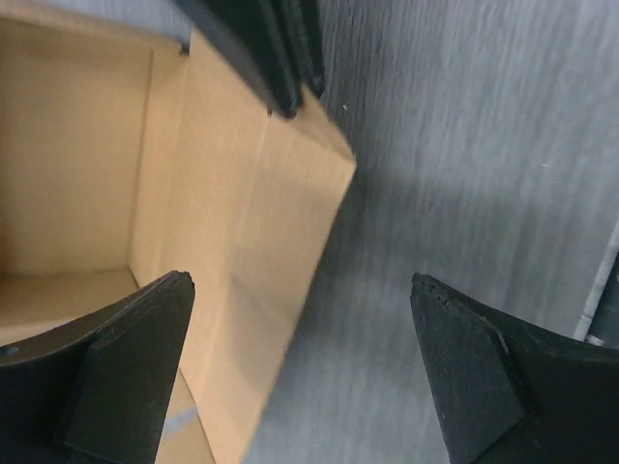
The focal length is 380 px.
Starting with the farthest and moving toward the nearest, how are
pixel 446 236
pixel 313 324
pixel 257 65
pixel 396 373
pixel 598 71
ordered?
pixel 313 324 > pixel 396 373 > pixel 446 236 > pixel 598 71 > pixel 257 65

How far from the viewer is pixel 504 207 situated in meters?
0.14

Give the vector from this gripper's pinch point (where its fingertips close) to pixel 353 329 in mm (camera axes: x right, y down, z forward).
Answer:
(25, 29, 39)

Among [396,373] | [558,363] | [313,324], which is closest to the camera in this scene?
[558,363]

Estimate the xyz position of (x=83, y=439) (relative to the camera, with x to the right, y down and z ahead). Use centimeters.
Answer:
(-4.6, 4.2, 7.6)

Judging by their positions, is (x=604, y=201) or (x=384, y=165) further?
(x=384, y=165)

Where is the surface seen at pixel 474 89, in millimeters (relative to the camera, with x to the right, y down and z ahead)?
(59, -52, 135)

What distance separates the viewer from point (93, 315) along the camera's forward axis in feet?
0.32

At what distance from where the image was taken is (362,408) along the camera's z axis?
0.644 ft

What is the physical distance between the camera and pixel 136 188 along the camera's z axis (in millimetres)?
259

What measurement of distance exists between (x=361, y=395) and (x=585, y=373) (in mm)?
152

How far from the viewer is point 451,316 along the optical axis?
10.8cm

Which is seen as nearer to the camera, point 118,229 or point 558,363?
point 558,363

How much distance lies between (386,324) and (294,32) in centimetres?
13.2

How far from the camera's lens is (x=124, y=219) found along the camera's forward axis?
0.27m

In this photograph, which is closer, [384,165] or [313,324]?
[384,165]

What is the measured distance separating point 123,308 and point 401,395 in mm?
135

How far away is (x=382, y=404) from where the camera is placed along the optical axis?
0.19 m

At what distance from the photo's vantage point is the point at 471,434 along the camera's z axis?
0.313ft

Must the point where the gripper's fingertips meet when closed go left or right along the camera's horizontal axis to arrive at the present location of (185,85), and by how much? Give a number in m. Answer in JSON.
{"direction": "left", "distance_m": 0.063}

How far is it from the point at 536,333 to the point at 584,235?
0.06 m

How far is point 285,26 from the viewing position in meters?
0.09

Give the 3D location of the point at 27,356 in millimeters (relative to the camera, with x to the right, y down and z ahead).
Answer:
(-51, 22, 67)

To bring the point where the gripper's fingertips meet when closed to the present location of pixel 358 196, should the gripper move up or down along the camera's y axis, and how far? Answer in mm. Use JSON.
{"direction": "up", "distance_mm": 35}

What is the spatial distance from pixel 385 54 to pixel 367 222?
7.0 centimetres

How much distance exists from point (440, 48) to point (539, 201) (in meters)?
0.07

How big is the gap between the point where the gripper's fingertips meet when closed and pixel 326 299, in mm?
49
